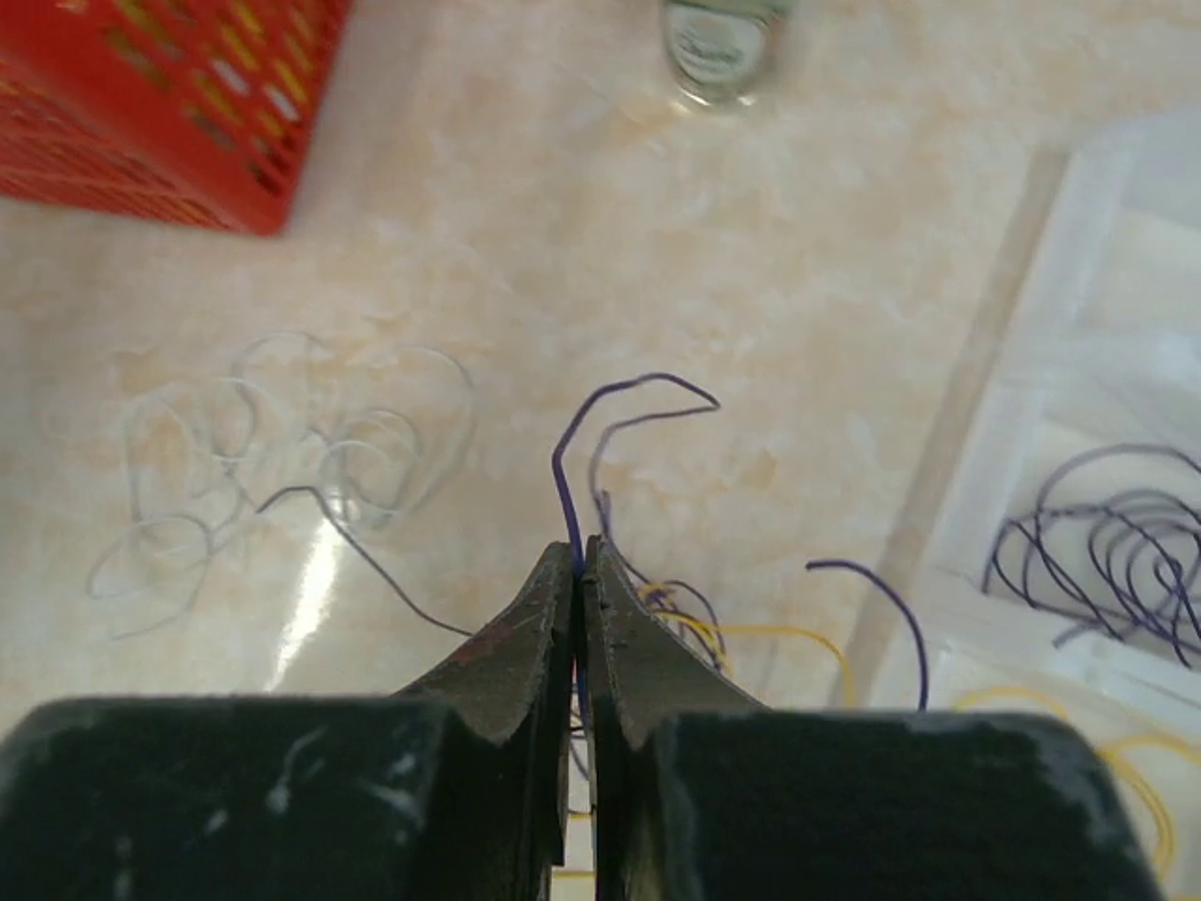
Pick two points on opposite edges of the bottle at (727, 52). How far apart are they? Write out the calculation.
True span ≈ 5.2 cm
Edges: (668, 52), (774, 52)
Apparent span = 774 - 668 = 106 px
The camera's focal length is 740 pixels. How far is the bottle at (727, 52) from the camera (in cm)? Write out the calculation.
Distance from the camera = focal length · true span / apparent span = 740 · 5.2 / 106 = 36.3 cm
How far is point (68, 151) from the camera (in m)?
0.33
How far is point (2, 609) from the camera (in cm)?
39.9
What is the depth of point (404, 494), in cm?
38.6
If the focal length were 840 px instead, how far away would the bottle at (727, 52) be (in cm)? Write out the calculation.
Distance from the camera = focal length · true span / apparent span = 840 · 5.2 / 106 = 41.2 cm
